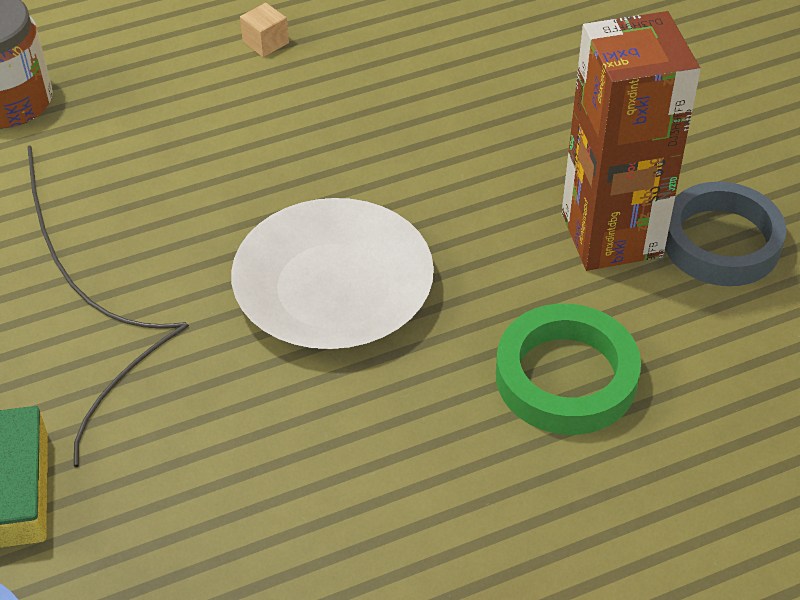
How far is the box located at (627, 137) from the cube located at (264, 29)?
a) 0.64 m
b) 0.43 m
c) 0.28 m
b
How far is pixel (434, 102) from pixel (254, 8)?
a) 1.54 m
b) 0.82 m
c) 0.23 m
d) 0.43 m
c
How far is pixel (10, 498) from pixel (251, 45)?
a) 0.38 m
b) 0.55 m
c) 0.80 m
b
